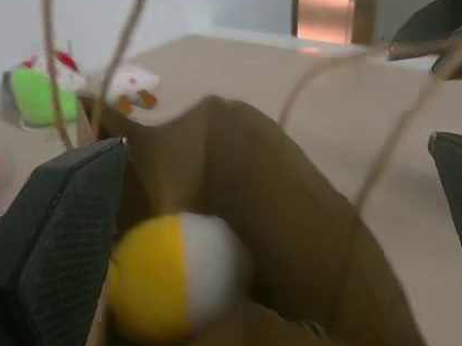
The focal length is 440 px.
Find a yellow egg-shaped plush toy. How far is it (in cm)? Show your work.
Location: (180, 268)
Edge pixels: (136, 226), (206, 323)
Size in the image = √((206 − 136)² + (323 − 226)²) = 120 px
Real size ≈ 6.5 cm
Depth = focal length × real size ÷ size in the image = 440 × 6.5 ÷ 120 = 23.8 cm
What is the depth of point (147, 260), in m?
0.23
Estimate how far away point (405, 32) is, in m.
0.26
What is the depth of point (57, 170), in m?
0.08
